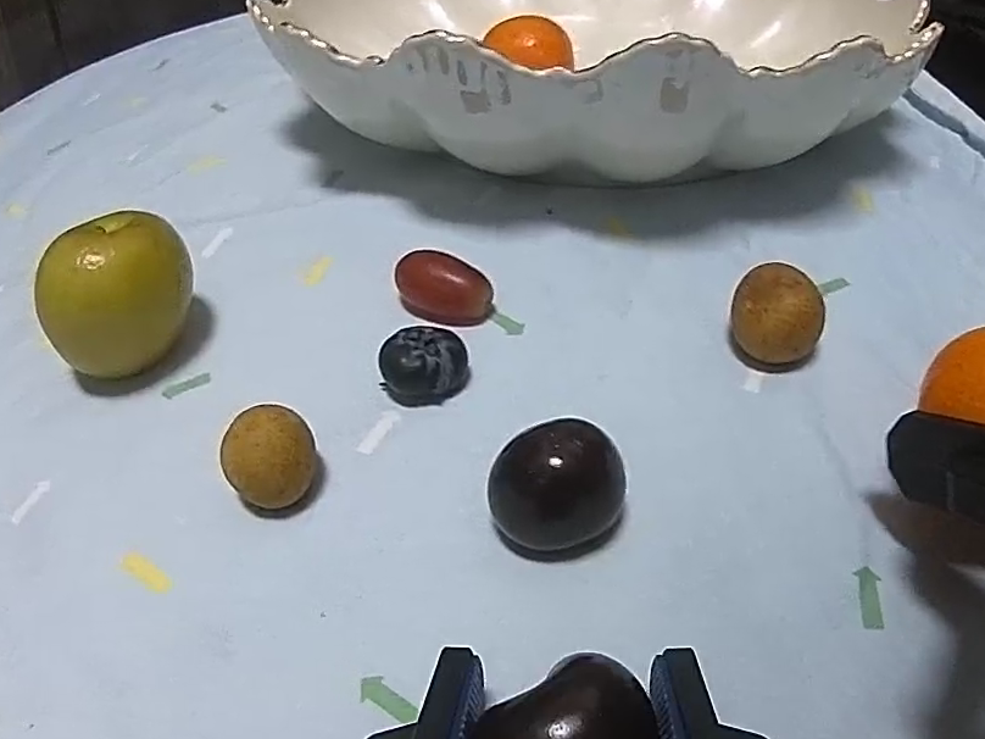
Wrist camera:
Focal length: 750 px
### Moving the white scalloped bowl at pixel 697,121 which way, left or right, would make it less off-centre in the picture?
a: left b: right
a

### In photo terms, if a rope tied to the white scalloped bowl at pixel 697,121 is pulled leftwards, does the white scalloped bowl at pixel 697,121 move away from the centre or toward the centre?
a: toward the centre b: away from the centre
a

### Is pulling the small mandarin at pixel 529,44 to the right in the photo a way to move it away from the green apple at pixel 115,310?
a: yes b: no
a

